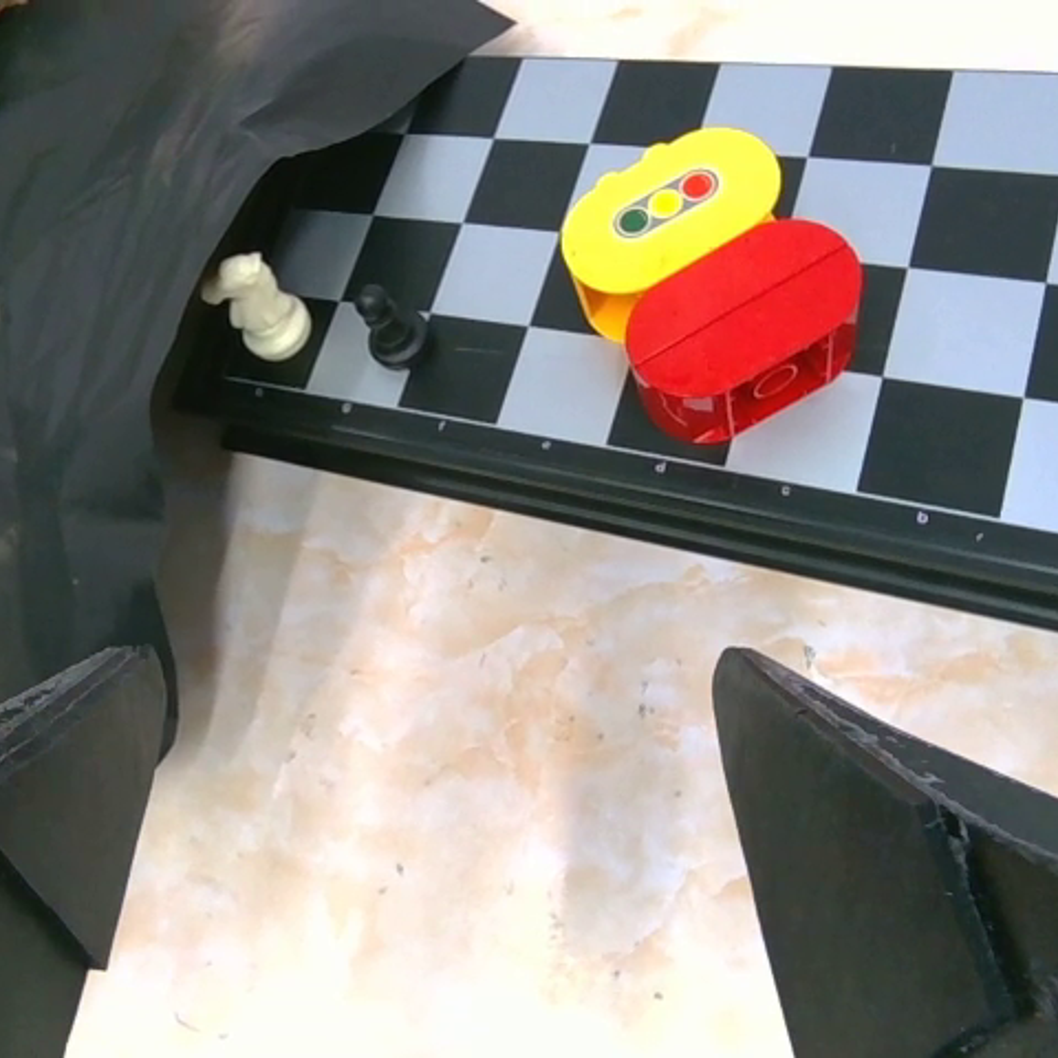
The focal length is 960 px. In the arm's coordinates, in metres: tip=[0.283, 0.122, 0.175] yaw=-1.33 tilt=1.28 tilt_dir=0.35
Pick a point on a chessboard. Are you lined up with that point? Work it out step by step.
Chessboard: at (975, 289)
Where the gripper would land if lowered vertically: (604, 795)
Error right in the picture ≈ 0.120 m
Error up in the picture ≈ 0.128 m
Picture right, in the arm's axes = (cos(yaw), sin(yaw)) = (cos(-1.33), sin(-1.33)) = (0.238, -0.971)
Picture up, in the arm's axes = (-sin(yaw), cos(yaw)) = (0.971, 0.238)
Move = error right × picture right + error up × picture up = 0.120 × (0.238, -0.971) + 0.128 × (0.971, 0.238) = (0.153, -0.086) m
Goal = tip + move = (0.283, 0.122) + (0.153, -0.086) = (0.436, 0.036) m
Distance to move = √(0.153² + (-0.086)²) = 0.176 m
Lined up (within 0.02 m)? 0.176 ≥ 0.02, so no
